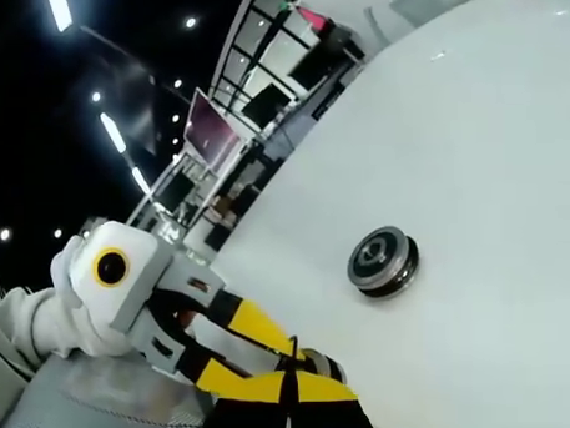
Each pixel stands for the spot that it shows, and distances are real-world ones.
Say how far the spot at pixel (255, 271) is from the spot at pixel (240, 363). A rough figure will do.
142 millimeters.
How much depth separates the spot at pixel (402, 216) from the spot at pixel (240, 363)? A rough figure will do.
33 millimeters.
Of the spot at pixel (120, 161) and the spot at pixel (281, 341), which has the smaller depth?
The spot at pixel (281, 341).
